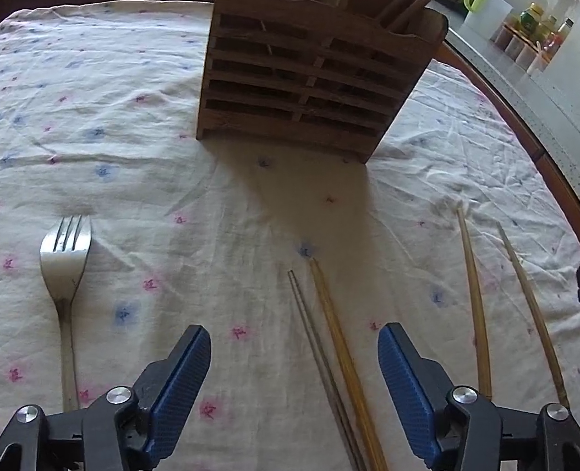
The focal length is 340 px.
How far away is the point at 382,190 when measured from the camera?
0.259 m

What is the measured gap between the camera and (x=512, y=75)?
0.578 meters

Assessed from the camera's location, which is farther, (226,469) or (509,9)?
(509,9)

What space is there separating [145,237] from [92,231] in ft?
0.106

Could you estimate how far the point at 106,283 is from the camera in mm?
155

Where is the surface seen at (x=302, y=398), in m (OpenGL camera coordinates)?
(0.006, -0.079, -0.152)

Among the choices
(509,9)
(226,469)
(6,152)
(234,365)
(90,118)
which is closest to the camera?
(226,469)

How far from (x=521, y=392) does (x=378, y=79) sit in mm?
248

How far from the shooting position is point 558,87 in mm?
631

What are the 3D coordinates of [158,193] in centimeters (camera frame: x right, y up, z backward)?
(-8.0, 2.6, -19.6)

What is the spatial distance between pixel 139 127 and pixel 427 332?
242mm

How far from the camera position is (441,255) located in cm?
23.8

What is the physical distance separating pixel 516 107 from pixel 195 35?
53.7 cm

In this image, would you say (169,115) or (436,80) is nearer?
(169,115)

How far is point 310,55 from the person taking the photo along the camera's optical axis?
0.630ft

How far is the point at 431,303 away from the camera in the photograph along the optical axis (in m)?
0.209

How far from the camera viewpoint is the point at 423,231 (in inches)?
9.72

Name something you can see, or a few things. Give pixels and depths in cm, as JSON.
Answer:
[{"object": "wooden holder", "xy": [309, 85], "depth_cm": 21.0}, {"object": "fork", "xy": [65, 261], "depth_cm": 14.1}, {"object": "flowered cloth", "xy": [34, 129], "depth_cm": 19.4}]
